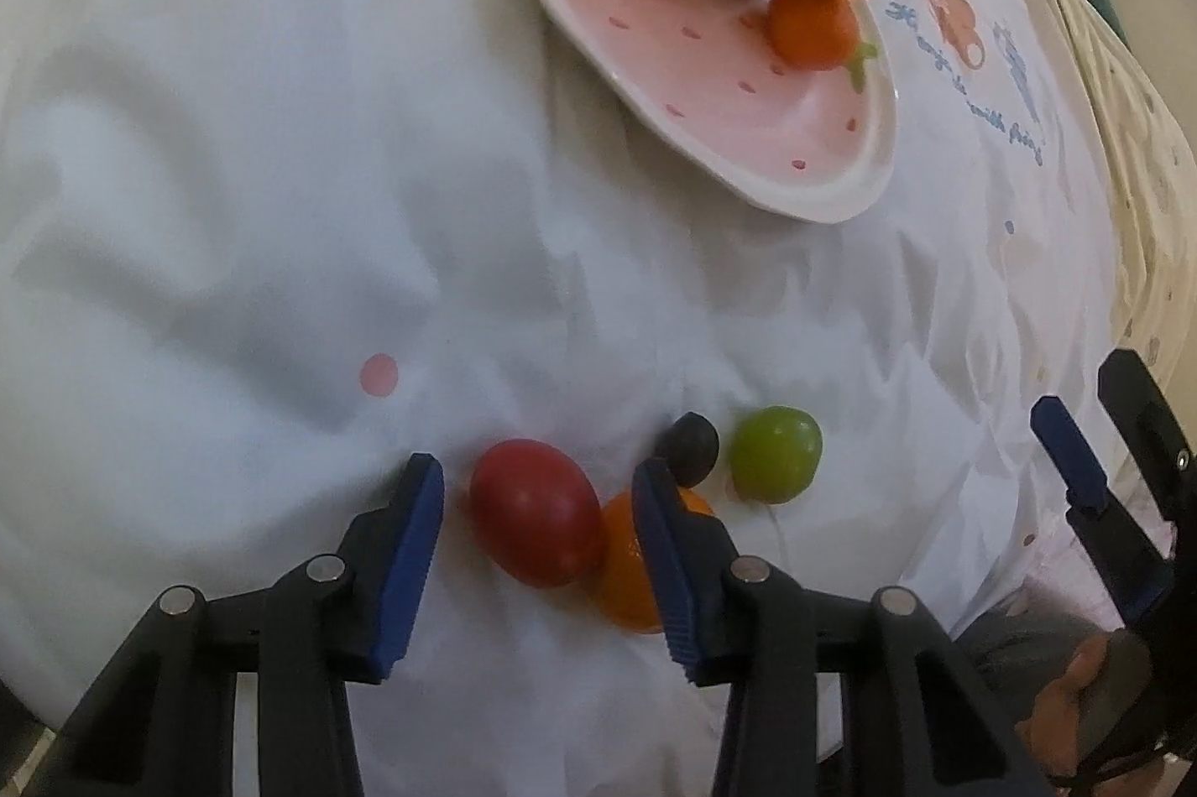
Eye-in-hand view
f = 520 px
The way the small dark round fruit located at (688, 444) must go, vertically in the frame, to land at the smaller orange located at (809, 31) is up.
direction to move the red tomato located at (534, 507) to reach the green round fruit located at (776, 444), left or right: right
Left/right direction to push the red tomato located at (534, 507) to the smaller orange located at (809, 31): right.
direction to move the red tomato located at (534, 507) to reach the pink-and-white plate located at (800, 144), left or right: right
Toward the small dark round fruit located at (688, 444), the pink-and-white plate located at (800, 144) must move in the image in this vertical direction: down.
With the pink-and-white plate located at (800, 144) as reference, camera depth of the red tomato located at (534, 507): closer.
